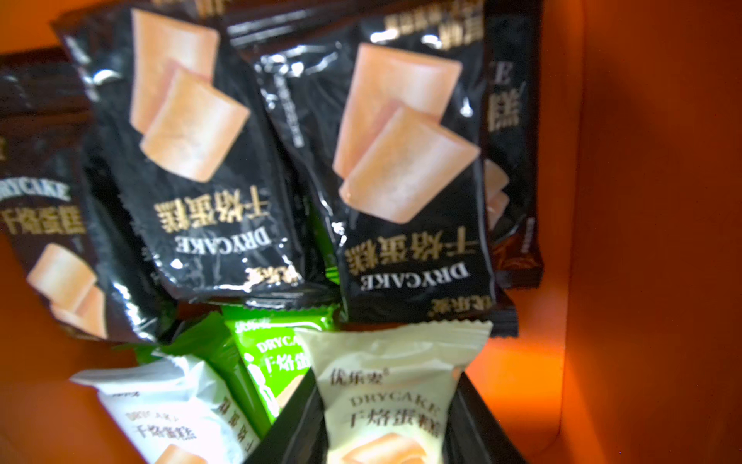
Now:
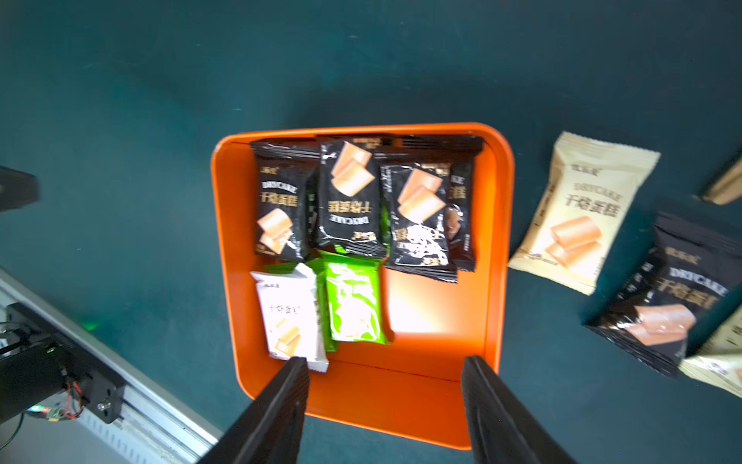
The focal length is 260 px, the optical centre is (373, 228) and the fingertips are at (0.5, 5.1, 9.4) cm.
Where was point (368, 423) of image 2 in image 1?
out of view
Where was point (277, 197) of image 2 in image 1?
[36, 216]
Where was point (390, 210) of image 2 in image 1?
[318, 198]
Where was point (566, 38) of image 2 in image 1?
out of view
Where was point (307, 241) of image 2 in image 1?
[155, 300]
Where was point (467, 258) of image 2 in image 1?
[524, 267]
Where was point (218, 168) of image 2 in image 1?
out of view
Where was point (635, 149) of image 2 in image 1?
out of view
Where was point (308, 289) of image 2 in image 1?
[194, 393]
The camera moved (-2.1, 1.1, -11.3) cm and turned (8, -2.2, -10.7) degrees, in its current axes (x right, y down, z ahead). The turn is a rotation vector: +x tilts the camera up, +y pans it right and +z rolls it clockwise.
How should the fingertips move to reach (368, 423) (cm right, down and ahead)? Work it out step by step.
Match in image 1: out of view, so can't triangulate
Depth ≈ 18.9 cm
Right of the camera ≈ -0.4 cm
Down from the camera ≈ 13.3 cm
Offset = (right, down, depth) − fingertips = (-0.4, 13.3, 18.9) − (0.5, 5.1, 9.4) = (-0.9, 8.2, 9.5) cm
Between the fingers? no
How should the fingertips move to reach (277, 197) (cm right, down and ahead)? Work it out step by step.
Match in image 1: (36, 216)
Lens distortion: small
Corrected for the turn = (36, 216) rotated by (-8, 2.2, 10.7) degrees = (70, 194)
Parallax in x = 70 − 277 = -207 px
Pixels from centre = 70 − 373 = -303 px
Depth = (focal length × move right − pixels from centre × move ahead) ÷ parallax = (260 × (-2.1) − (-303) × (-11.3)) ÷ (-207) = (-546 − 3423.9) ÷ (-207) = -3969.9 ÷ (-207) = 19.2 cm
Right of the camera = (x − centre x) × depth ÷ focal length = (277 − 373) × 19.2 ÷ 260 = -7.1 cm
Down from the camera = (y − centre y) × depth ÷ focal length = (197 − 228) × 19.2 ÷ 260 = -2.3 cm
Offset = (right, down, depth) − fingertips = (-7.1, -2.3, 19.2) − (0.5, 5.1, 9.4) = (-7.6, -7.4, 9.8) cm
Between the fingers? no
